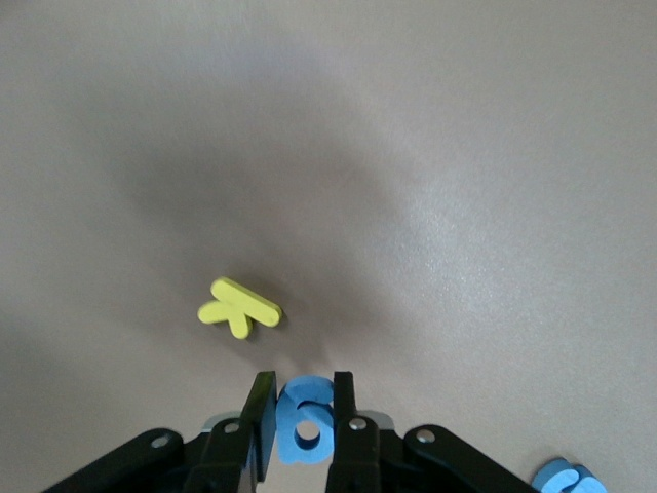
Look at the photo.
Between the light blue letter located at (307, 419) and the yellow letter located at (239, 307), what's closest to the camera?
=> The light blue letter.
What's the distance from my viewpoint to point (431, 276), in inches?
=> Roughly 7.1 in.
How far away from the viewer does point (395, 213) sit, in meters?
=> Roughly 0.176 m.
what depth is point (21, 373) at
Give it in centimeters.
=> Roughly 19.6 cm.
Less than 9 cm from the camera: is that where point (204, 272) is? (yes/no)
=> No.
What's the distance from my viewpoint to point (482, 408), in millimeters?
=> Roughly 188 mm.
